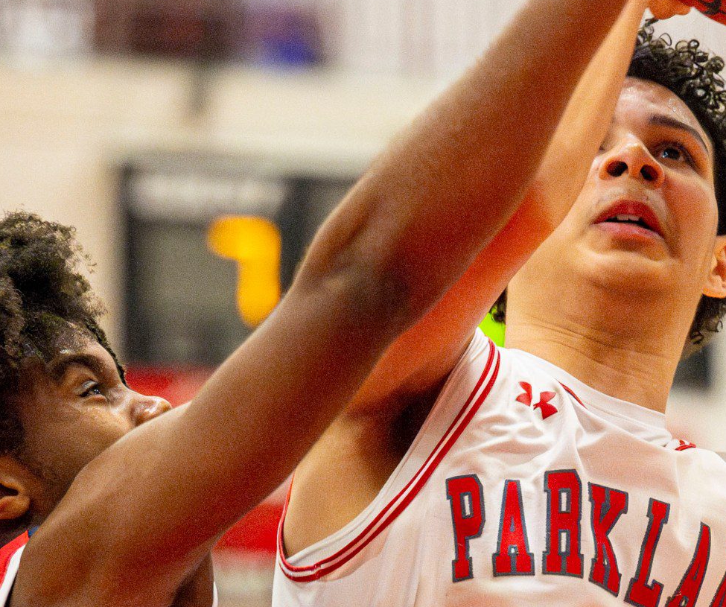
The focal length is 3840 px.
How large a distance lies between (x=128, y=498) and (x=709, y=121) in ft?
6.22

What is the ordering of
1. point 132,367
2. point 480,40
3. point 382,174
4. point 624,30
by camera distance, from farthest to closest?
1. point 480,40
2. point 132,367
3. point 624,30
4. point 382,174

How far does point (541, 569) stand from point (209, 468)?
0.84 meters

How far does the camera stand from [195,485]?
3.70 metres

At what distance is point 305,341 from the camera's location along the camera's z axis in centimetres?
355

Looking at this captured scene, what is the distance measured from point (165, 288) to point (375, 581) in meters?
11.5

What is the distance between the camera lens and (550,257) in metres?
5.02

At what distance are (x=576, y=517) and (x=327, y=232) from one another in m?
1.03

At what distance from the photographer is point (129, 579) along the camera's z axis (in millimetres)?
3886

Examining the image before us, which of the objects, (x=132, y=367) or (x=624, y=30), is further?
(x=132, y=367)

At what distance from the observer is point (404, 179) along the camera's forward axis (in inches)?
138

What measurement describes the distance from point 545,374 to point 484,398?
0.74ft

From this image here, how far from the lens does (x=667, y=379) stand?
5153 millimetres

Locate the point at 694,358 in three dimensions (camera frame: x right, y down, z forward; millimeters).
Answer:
(1446, 241, 16736)

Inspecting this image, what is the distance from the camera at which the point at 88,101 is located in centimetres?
1663

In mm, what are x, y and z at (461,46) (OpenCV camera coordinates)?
(483, -1263, 18852)

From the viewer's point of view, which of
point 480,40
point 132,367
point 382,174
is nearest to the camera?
point 382,174

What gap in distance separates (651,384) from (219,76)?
11.9m

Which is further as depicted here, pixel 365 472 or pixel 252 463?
pixel 365 472

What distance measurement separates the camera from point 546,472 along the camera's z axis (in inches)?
179

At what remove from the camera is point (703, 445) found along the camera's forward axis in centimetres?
1632

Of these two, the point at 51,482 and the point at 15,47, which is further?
the point at 15,47

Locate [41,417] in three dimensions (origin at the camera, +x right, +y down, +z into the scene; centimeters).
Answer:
(-37, 13, 444)
